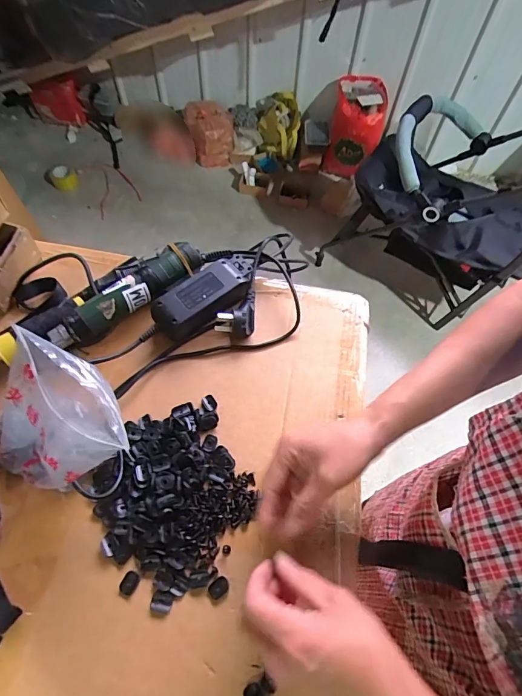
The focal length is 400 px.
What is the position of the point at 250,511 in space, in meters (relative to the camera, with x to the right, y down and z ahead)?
(-0.011, 0.166, 0.412)

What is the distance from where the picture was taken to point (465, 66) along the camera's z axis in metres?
1.614

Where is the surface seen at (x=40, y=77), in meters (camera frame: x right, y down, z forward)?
(-0.869, -1.070, 1.597)

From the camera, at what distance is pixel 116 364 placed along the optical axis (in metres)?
0.487

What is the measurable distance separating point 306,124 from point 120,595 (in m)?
1.914

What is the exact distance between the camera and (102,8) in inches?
47.39

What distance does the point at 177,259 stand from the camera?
51.5 centimetres

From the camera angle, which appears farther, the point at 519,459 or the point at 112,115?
the point at 112,115

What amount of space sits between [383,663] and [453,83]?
203.2 cm

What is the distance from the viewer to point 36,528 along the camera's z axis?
0.407 m

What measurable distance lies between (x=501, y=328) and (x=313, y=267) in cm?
129.3

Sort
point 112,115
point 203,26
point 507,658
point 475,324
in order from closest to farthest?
point 507,658
point 475,324
point 203,26
point 112,115

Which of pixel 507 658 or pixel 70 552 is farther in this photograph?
pixel 70 552

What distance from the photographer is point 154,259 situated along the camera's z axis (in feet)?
1.667

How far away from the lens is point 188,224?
1744 millimetres

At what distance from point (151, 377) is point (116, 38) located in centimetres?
146.3

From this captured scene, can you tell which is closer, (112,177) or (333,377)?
(333,377)

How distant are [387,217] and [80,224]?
1.189 metres

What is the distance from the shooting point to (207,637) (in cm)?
36.6

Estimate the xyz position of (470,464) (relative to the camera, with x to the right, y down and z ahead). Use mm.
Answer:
(154, 86, 299)

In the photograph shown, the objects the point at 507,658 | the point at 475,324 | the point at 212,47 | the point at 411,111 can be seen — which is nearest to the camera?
the point at 507,658

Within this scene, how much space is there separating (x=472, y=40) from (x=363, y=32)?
0.414m

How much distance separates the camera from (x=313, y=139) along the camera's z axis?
70.23 inches
